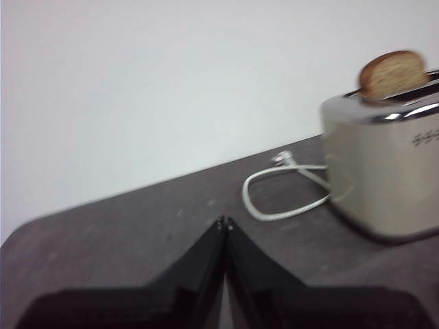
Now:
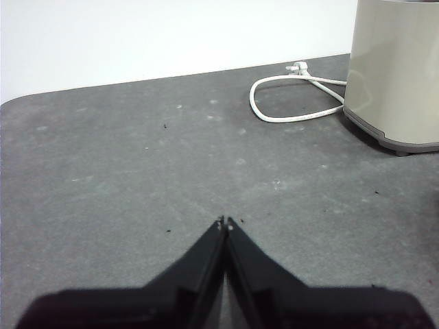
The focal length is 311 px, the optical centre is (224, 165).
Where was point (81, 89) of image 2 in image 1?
[85, 205]
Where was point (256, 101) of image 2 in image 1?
[251, 197]
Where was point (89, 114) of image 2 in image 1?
[96, 233]
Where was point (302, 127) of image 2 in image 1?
[297, 223]
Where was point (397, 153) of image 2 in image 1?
[389, 244]
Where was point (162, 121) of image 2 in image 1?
[165, 233]
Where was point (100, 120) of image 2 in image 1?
[107, 240]
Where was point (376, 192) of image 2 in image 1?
hidden
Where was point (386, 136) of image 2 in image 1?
[375, 230]
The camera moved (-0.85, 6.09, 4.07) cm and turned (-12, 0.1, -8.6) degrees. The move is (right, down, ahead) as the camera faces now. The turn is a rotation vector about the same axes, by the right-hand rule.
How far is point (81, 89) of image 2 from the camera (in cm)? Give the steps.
Match in image 1: (85, 205)
Lens distortion: small
Without the rotation = (85, 205) rotated by (12, -0.1, 8.6) degrees = (85, 118)
Shift in y = 118 - 89 = 29 px
Pixels from centre = 118 - 165 = -47 px
Depth = (focal length * move down - pixels from centre * move ahead) / shift = (311 * 6.09 - (-47) * 4.07) / 29 = (1893.99 - (-191.29)) / 29 = 2085.28 / 29 = 71.9 cm
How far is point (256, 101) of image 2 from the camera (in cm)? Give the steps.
Match in image 1: (251, 197)
Lens distortion: small
Without the rotation = (251, 197) rotated by (12, -0.1, 8.6) degrees = (250, 136)
Shift in y = 136 - 101 = 35 px
Pixels from centre = 136 - 165 = -29 px
Depth = (focal length * move down - pixels from centre * move ahead) / shift = (311 * 6.09 - (-29) * 4.07) / 35 = (1893.99 - (-118.03)) / 35 = 2012.02 / 35 = 57.5 cm
